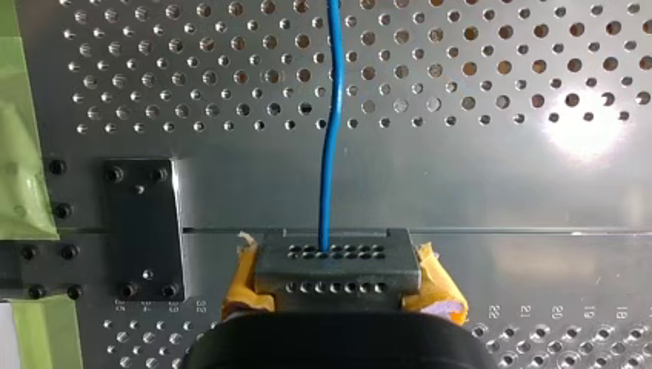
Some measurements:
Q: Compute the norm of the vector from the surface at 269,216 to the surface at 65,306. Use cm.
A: ~16.8 cm.
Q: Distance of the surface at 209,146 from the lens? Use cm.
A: ~30.3 cm.
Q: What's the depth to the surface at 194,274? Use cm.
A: ~32.3 cm.
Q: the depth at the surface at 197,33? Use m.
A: ~0.289 m.
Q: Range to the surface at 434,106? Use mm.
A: ~286 mm.
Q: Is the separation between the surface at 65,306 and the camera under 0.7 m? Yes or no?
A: Yes.
